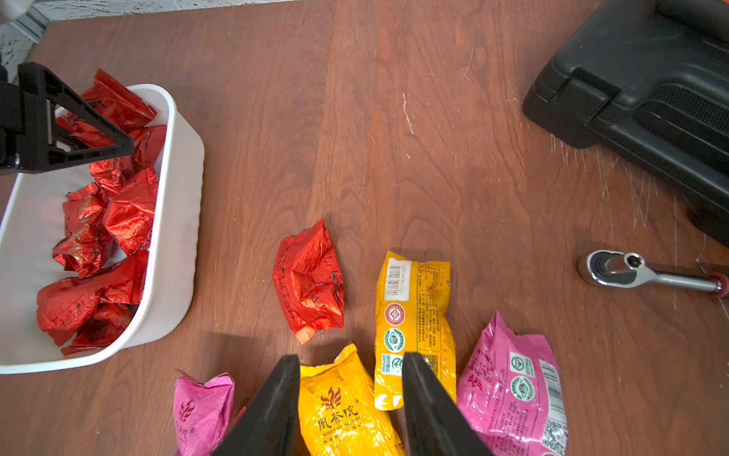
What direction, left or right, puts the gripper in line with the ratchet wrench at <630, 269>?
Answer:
right
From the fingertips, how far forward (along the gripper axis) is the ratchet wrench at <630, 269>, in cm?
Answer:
8.4
